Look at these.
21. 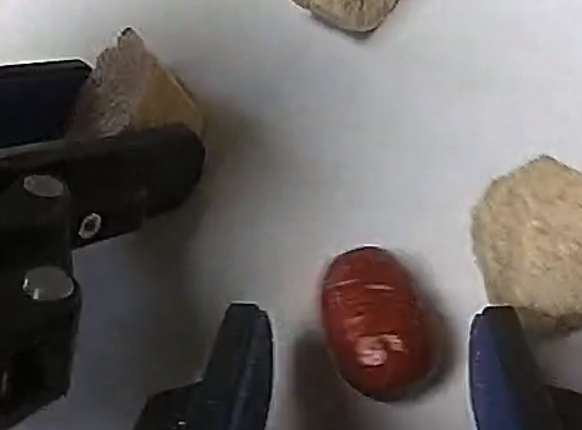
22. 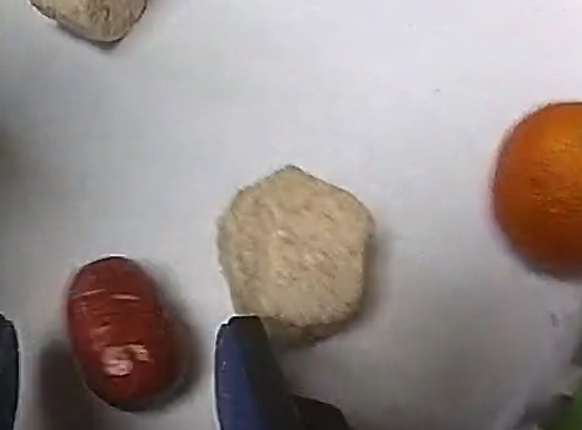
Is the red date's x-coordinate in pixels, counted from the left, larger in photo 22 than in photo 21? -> no
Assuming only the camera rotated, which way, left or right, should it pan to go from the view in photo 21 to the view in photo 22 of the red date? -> right
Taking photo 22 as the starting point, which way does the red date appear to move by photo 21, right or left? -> right
